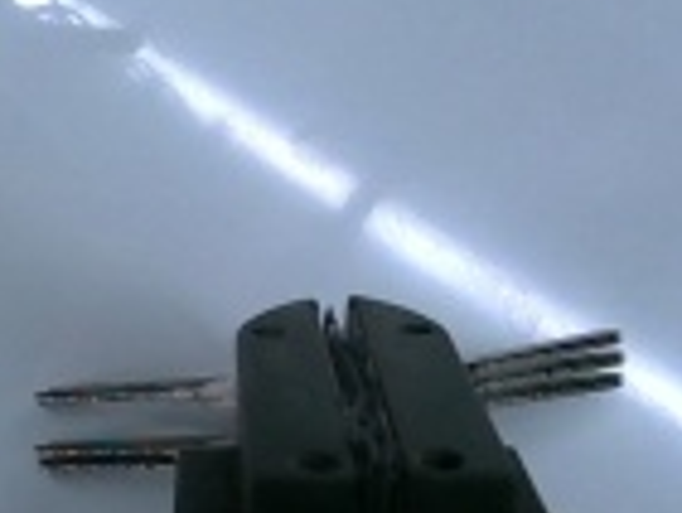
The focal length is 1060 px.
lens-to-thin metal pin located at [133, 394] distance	15 centimeters.
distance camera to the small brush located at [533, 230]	Small brush not found.
